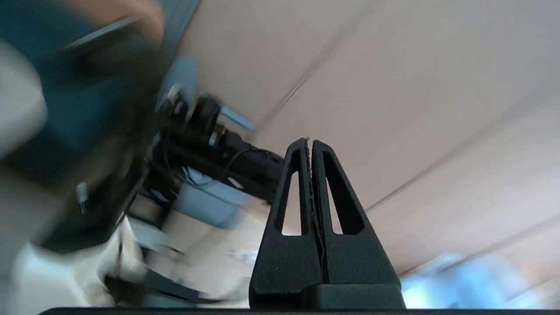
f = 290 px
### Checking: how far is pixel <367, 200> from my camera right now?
1.68 metres

